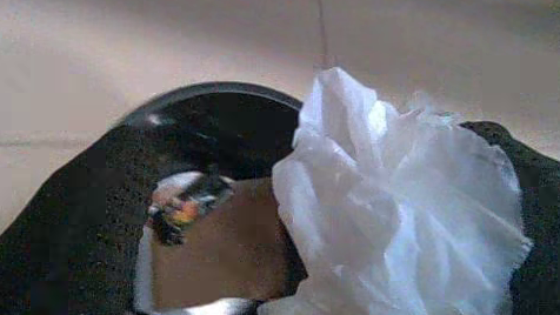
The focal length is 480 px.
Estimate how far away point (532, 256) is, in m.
0.07
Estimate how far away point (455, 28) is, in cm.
79.7
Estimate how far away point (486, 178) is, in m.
0.08
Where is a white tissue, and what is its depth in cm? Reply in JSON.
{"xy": [401, 205], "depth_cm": 7.8}
